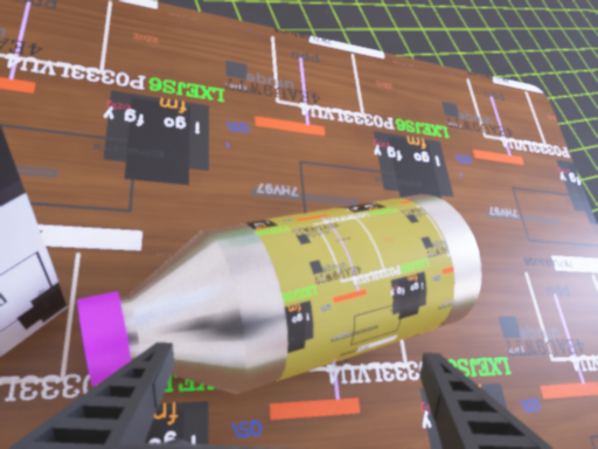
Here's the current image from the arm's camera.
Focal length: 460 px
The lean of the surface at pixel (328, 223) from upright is 55 deg.
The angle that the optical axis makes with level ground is 58 deg.
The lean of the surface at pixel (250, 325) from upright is 64 deg.
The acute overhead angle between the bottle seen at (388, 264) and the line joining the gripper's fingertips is 21 deg.
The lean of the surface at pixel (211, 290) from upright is 58 deg.
